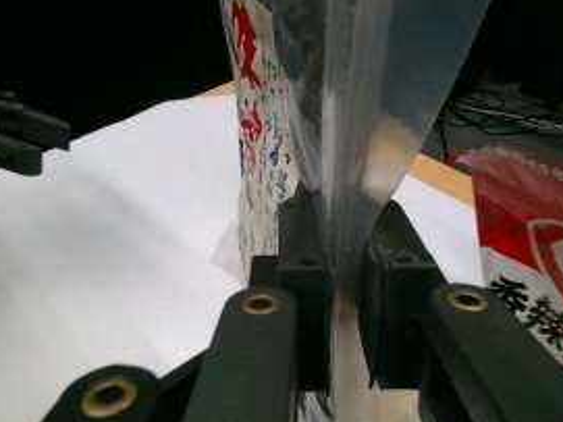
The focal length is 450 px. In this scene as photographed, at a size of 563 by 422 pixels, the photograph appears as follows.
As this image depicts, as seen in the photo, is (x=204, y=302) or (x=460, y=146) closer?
(x=204, y=302)

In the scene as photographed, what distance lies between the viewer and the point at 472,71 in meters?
2.014

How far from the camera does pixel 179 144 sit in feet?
2.053

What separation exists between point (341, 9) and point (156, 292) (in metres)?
0.405

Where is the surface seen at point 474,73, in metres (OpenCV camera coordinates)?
(0.903, -0.641, 2.056)

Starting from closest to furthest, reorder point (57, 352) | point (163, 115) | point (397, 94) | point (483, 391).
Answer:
point (483, 391), point (397, 94), point (57, 352), point (163, 115)

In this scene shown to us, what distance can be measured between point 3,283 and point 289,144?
0.428m

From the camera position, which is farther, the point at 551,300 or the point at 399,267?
the point at 551,300

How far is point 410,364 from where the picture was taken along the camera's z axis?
81mm

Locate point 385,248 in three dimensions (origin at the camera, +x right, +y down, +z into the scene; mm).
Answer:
(19, 7, 82)

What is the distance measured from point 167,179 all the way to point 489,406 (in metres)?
0.545

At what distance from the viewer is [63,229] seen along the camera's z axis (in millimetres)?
505

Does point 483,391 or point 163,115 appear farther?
point 163,115

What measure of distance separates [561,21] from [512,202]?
1989 mm

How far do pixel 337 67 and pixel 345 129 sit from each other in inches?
0.42

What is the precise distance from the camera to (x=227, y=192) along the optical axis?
0.545 m

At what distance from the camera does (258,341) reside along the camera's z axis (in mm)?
63

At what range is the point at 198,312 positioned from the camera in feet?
1.361

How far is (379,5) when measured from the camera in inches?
2.59

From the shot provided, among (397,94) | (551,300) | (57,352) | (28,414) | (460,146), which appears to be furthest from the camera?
(460,146)

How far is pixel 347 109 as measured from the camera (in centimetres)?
7.5

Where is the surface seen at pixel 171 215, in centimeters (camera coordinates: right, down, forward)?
(-12.4, 0.4, 51.6)
